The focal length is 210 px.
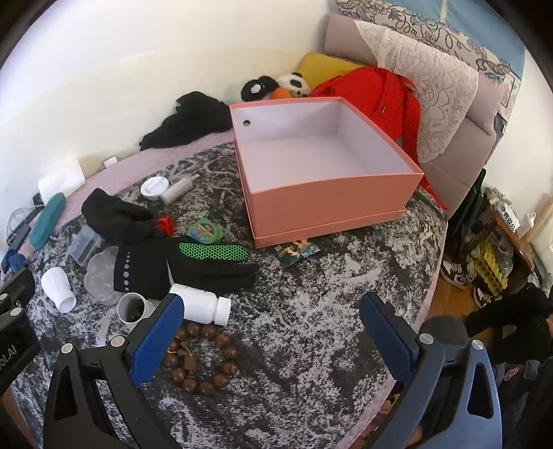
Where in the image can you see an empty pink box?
[332, 204]

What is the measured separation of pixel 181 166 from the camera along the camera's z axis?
479 mm

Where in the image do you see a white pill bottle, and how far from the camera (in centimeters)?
(204, 305), 25.0 centimeters

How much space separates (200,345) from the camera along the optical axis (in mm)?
248

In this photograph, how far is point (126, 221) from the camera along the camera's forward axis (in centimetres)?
27.3

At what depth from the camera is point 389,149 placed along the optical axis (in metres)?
0.373

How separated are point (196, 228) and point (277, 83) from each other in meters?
0.614

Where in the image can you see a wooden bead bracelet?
[200, 359]

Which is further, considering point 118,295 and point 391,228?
point 391,228

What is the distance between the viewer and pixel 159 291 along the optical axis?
0.255 metres

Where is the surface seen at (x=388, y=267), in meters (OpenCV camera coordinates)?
(0.237, 0.066, 0.380)

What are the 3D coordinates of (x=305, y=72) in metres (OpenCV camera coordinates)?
(0.152, -0.743, 0.750)

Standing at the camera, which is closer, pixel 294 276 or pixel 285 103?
pixel 294 276

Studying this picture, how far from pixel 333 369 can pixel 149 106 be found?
81.6 centimetres

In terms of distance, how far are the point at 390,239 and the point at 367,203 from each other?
0.152 metres

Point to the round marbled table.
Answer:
[311,328]

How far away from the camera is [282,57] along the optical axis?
27.30 inches

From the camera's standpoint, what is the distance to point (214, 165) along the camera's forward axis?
49.4 centimetres

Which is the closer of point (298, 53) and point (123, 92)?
point (123, 92)

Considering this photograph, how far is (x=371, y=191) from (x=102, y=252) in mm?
481

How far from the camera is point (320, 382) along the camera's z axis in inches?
9.19
